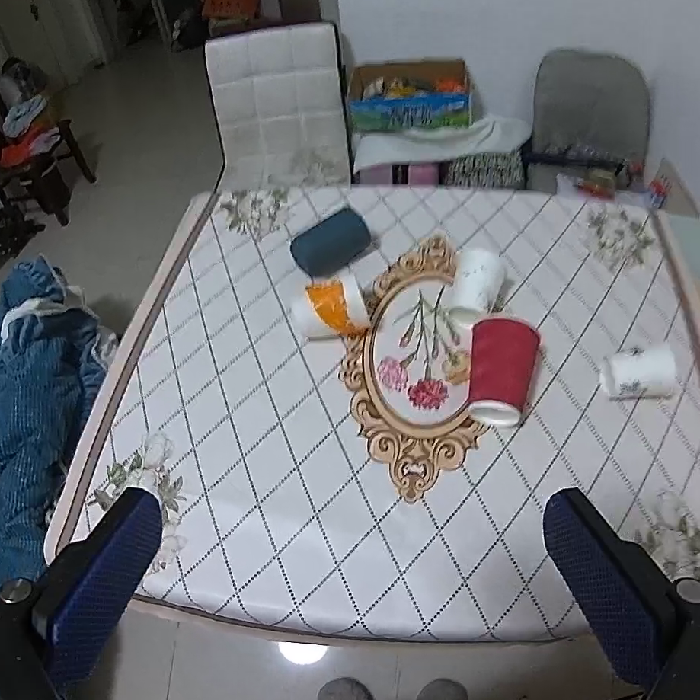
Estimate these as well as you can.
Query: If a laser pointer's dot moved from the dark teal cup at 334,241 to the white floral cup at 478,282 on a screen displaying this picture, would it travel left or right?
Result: right
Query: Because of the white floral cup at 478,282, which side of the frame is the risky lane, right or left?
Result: right
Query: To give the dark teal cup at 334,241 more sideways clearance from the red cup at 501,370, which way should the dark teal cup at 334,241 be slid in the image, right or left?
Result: left
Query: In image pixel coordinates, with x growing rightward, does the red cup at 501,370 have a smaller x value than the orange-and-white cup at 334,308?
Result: no
